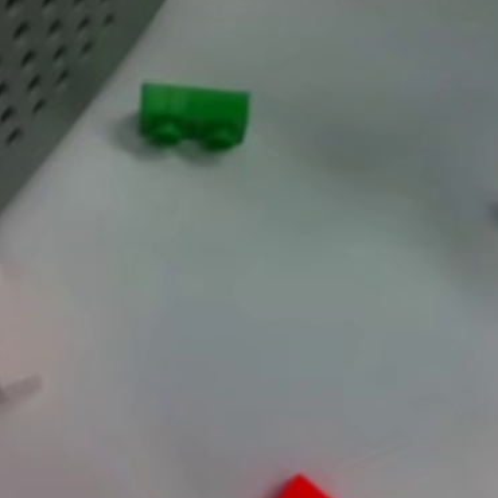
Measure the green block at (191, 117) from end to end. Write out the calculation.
Actual size ≈ 3.0 cm
Endpoints: (141, 113), (247, 122)
Apparent size = √((247 − 141)² + (122 − 113)²) = 106 px
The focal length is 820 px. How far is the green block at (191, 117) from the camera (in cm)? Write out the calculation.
Distance from the camera = focal length × actual size / apparent size = 820 × 3.0 / 106 = 23.2 cm
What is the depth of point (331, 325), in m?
0.231
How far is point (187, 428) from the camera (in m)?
0.215
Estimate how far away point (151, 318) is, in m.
0.225
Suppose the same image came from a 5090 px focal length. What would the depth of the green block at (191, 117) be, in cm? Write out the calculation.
Distance from the camera = focal length × actual size / apparent size = 5090 × 3.0 / 106 = 144.1 cm
